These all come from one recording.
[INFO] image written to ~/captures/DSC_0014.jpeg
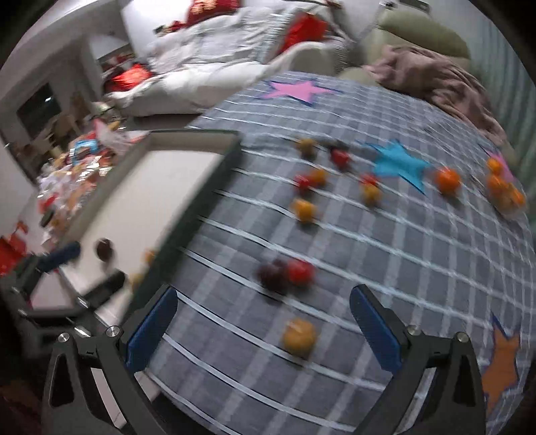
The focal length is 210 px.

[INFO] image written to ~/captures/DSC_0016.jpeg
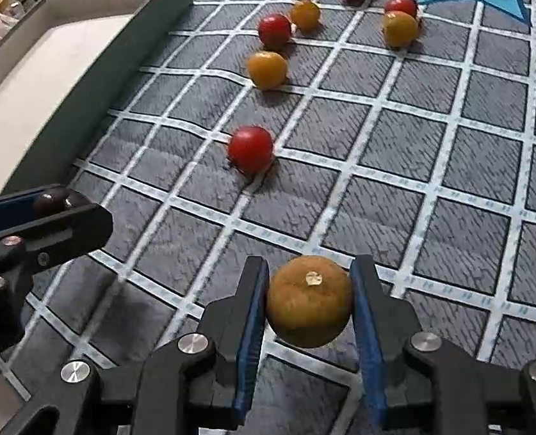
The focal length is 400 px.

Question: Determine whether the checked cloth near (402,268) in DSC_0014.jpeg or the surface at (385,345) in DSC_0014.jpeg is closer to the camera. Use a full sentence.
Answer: Between the checked cloth near (402,268) in DSC_0014.jpeg and the surface at (385,345) in DSC_0014.jpeg, the one more in the foreground is the surface at (385,345) in DSC_0014.jpeg.

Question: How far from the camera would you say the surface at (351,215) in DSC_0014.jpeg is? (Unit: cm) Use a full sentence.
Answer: The surface at (351,215) in DSC_0014.jpeg has a depth from the camera of 20.6 centimetres.

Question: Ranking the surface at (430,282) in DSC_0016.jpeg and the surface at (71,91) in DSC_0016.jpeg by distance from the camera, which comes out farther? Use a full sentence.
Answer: For the surface at (430,282) in DSC_0016.jpeg versus the surface at (71,91) in DSC_0016.jpeg, the deeper object is the surface at (71,91) in DSC_0016.jpeg.

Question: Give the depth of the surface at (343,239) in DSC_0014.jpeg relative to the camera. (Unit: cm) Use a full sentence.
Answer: The z-distance from the camera to the surface at (343,239) in DSC_0014.jpeg is 19.2 centimetres.

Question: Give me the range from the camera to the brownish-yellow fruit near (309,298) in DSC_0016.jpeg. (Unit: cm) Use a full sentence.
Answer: The distance from the camera to the brownish-yellow fruit near (309,298) in DSC_0016.jpeg is 10.2 centimetres.

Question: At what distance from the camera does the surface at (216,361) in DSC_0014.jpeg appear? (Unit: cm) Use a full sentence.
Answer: The distance between the lens and the surface at (216,361) in DSC_0014.jpeg is 14.4 centimetres.

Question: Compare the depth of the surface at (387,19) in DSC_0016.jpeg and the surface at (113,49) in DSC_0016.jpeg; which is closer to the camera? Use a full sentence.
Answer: When the surface at (387,19) in DSC_0016.jpeg and the surface at (113,49) in DSC_0016.jpeg are compared by distance to the camera, the closer is the surface at (387,19) in DSC_0016.jpeg.

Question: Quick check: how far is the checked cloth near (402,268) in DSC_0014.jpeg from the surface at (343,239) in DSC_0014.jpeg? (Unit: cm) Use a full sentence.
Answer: The estimated distance from the surface at (343,239) in DSC_0014.jpeg to the checked cloth near (402,268) in DSC_0014.jpeg is 6.9 centimetres.

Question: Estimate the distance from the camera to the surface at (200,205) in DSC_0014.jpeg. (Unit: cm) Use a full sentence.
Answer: The surface at (200,205) in DSC_0014.jpeg is at a depth of 23.0 centimetres.

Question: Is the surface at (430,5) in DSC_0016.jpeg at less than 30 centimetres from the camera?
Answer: Yes.

